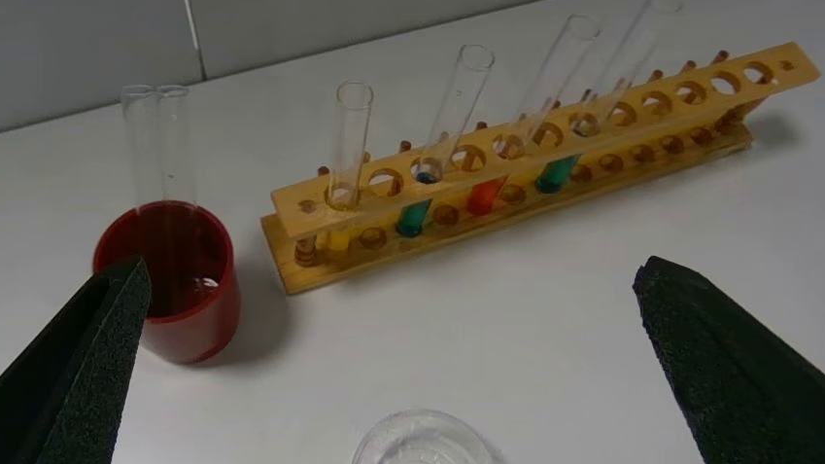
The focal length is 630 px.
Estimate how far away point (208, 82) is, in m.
0.552
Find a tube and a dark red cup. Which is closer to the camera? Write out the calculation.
Tube: at (475, 59), depth ≈ 31.7 cm
Dark red cup: at (168, 232), depth ≈ 40.6 cm
Compare the depths: 31.7 < 40.6
Closer to the camera: tube
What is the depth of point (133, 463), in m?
0.410
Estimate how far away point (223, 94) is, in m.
0.545
